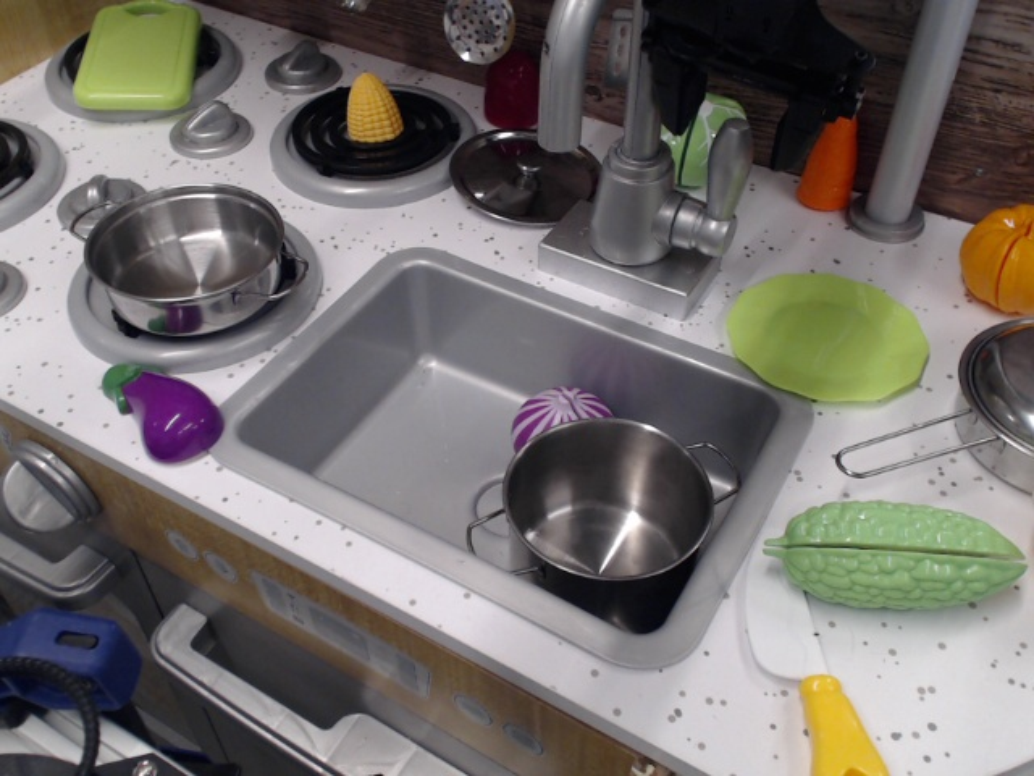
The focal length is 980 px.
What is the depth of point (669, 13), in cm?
42.6
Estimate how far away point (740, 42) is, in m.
0.412
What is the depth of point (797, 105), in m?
0.420
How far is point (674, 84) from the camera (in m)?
0.449
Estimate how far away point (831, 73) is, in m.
0.415
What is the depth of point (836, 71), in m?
0.404
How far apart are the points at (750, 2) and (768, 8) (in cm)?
0.8
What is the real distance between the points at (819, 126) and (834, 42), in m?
0.035
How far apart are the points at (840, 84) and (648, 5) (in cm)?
9.0
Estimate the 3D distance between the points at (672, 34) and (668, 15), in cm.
1.2
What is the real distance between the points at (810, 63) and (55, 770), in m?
0.368
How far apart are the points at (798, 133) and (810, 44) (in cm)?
3.9
